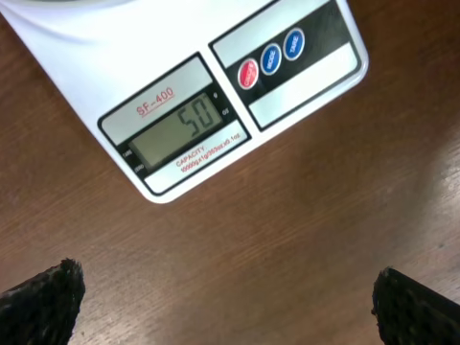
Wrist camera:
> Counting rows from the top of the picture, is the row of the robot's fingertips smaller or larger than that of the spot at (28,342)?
smaller
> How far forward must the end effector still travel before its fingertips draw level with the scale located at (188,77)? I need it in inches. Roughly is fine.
4 inches
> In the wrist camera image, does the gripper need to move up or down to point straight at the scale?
up
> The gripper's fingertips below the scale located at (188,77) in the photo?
yes
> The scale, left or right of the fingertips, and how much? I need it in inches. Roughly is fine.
left: 1 inch
